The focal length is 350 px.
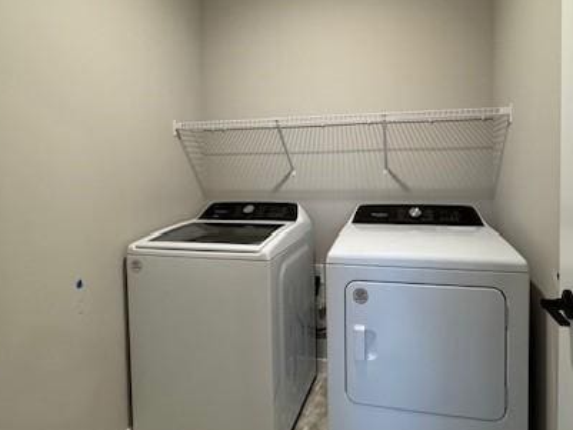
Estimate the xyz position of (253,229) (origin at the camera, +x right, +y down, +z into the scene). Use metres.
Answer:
(-0.16, 0.06, 1.96)

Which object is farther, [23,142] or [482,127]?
[482,127]

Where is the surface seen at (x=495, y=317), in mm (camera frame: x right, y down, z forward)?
(786, 375, 1282)

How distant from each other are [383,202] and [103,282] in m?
1.53

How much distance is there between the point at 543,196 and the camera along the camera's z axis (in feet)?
4.03

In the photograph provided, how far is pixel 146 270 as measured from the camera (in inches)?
67.8

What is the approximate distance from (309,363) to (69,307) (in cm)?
126

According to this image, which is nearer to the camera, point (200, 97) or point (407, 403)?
point (407, 403)

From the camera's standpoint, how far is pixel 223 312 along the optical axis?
1.63m

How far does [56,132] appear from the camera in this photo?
1400 mm

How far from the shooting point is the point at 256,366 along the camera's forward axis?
5.31ft

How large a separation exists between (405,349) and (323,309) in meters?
0.99

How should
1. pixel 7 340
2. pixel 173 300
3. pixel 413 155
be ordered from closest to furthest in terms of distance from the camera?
1. pixel 7 340
2. pixel 173 300
3. pixel 413 155

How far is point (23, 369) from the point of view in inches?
54.0

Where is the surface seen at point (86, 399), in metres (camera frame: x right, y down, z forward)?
(-0.81, 0.74, 1.64)

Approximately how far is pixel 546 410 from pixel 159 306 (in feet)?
5.36

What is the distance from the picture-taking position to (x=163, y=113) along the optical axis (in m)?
1.99

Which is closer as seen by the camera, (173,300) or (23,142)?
(23,142)

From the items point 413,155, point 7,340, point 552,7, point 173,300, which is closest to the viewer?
point 552,7

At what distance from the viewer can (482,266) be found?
50.1 inches

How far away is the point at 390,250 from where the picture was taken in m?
1.43

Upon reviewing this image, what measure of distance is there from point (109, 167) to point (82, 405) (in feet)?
3.23

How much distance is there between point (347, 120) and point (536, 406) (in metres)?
1.62
